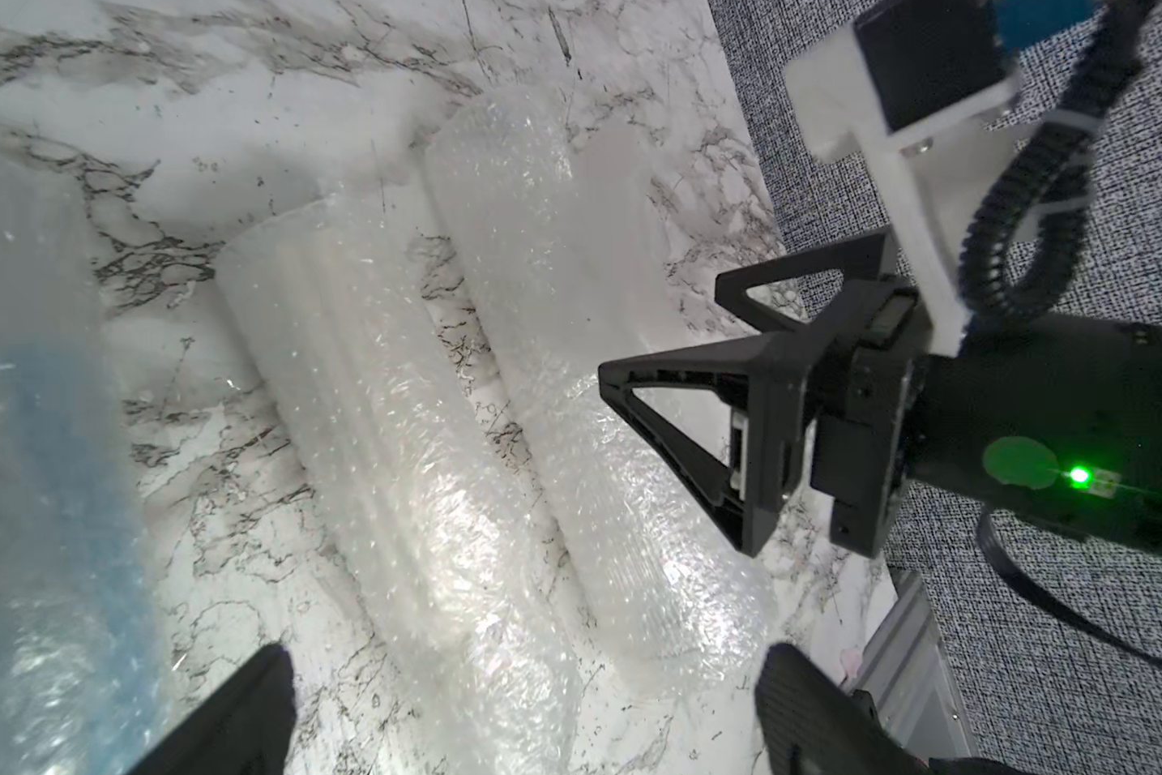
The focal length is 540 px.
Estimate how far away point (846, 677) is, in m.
0.473
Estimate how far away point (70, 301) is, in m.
0.174
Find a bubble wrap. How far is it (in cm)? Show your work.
Location: (416, 488)
Endpoints: (343, 554), (510, 476)
Apparent span = √((510 − 343)² + (554 − 476)²) = 184 px
Real span ≈ 7.2 cm
Distance = focal length × real span ÷ apparent span = 540 × 7.2 ÷ 184 = 21.1 cm
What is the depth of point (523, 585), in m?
0.226
